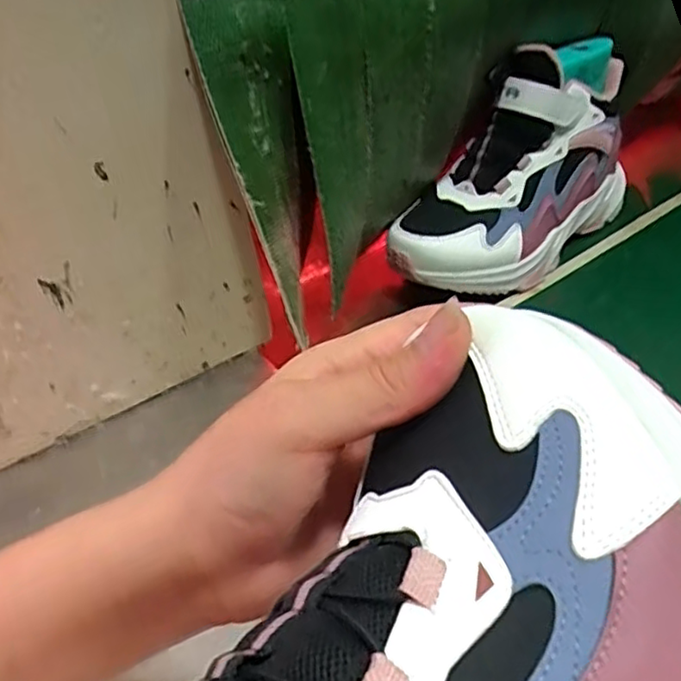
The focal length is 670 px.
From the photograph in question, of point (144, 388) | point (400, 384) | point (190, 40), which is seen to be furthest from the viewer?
point (144, 388)

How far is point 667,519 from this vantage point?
0.147 metres

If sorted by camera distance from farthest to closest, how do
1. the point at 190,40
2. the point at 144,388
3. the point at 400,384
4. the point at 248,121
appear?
the point at 144,388, the point at 248,121, the point at 190,40, the point at 400,384

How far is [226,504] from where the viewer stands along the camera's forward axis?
0.636 ft

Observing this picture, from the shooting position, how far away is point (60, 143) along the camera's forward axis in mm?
318

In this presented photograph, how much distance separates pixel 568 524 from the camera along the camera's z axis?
15.0 cm

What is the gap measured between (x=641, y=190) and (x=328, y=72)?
48.1 centimetres

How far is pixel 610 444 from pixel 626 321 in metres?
0.334

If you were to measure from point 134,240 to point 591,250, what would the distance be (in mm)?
372

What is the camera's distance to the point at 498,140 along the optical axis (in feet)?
1.638

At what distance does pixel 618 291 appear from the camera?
0.489m

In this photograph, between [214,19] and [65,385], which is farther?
[65,385]

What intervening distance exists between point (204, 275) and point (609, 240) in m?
0.350

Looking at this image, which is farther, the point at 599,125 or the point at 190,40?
the point at 599,125

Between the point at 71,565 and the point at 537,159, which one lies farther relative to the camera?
the point at 537,159

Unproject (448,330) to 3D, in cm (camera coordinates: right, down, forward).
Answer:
(3.0, -0.3, 18.8)

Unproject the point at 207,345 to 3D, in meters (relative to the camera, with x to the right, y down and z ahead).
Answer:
(-0.083, 0.003, 0.418)

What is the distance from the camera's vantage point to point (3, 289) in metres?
0.328

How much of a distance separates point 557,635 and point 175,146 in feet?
0.963

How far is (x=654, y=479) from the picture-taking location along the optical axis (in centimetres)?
15.4

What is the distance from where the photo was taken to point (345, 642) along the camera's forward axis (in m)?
0.142

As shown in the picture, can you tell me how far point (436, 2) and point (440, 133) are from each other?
92 mm

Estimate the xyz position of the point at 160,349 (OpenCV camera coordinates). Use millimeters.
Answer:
(-108, 5, 403)
